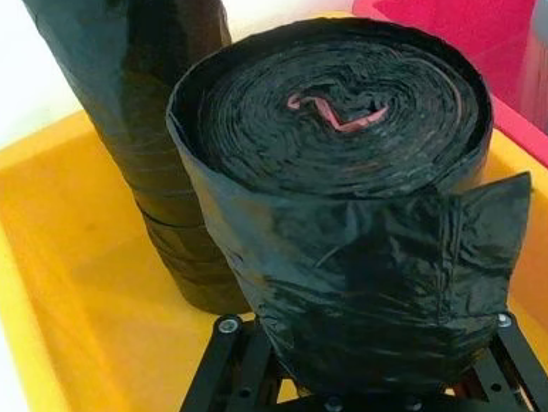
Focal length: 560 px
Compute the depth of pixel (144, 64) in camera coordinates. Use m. 0.147m
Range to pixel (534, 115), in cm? 26.8cm
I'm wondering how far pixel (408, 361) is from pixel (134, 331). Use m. 0.168m
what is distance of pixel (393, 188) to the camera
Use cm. 8.1cm
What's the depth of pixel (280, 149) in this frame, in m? 0.088m
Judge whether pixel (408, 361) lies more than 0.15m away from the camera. No
